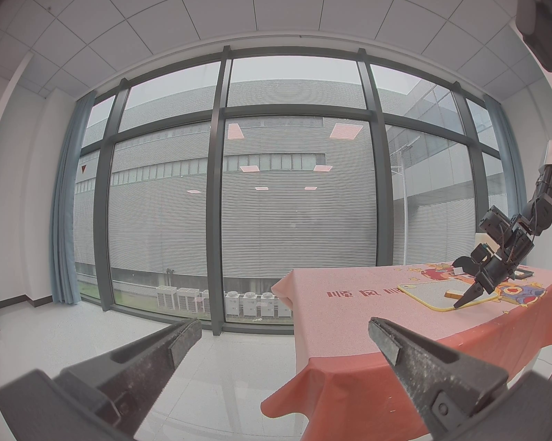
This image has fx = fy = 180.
By my estimate, pixel (269, 250) is 1.55 meters from the camera.
Of pixel (245, 358) and pixel (430, 156), the more remote from the camera is pixel (430, 156).
Of pixel (340, 350) and pixel (150, 306), the one farther from the camera is pixel (150, 306).
The estimated depth of pixel (245, 138) from the camera is 1.59 meters.
Pixel (351, 299) appears at a camera distance of 0.40 meters.
